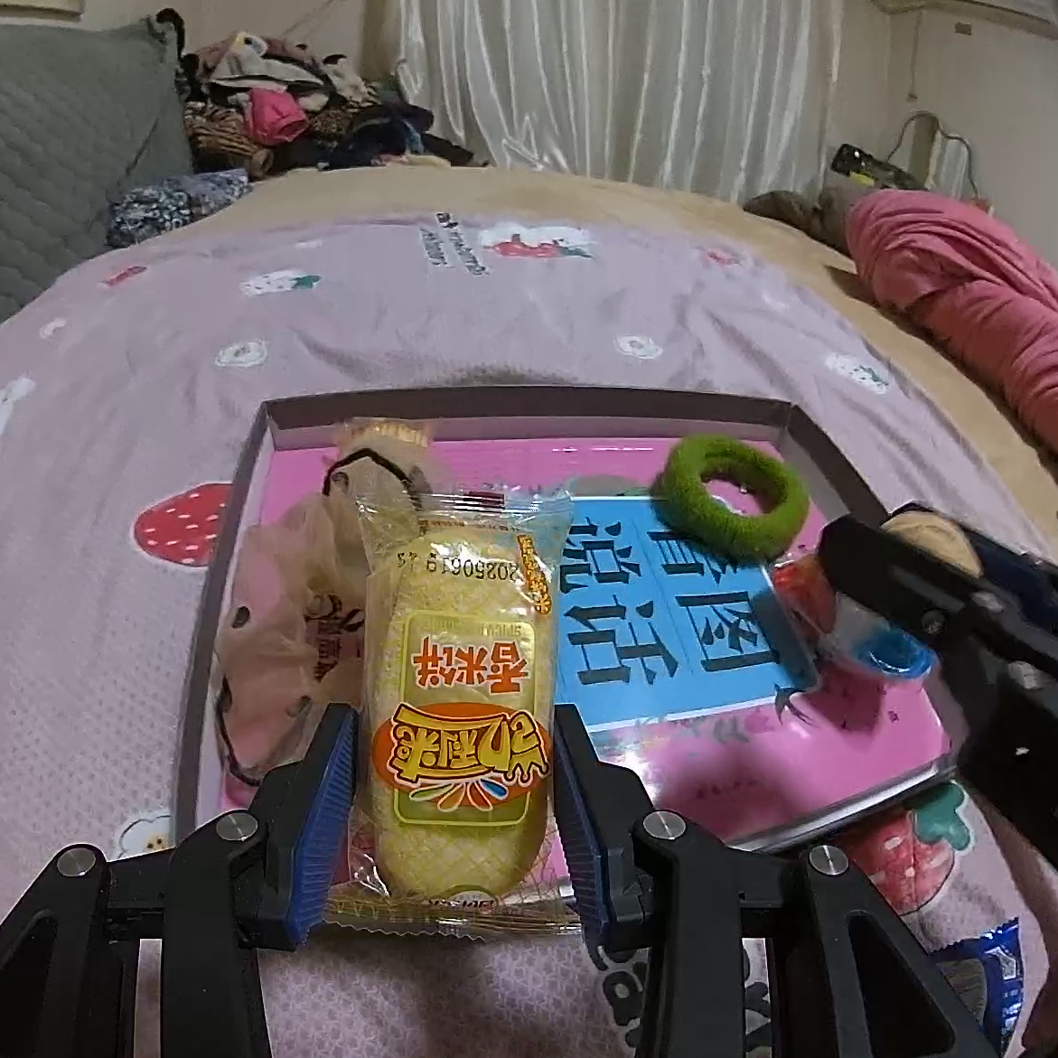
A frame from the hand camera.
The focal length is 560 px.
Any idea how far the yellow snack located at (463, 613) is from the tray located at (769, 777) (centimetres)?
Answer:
13.6 cm.
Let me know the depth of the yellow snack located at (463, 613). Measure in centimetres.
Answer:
11.3 cm.
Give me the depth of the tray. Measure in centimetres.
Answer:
16.5 cm.
